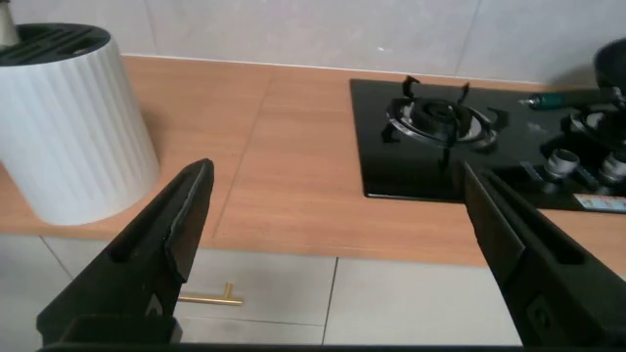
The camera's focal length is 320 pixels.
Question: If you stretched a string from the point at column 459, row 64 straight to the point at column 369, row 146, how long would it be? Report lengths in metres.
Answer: 0.474 metres

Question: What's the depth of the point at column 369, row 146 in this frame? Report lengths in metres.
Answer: 0.576 metres

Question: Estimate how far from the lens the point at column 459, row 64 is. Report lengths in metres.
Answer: 0.855 metres

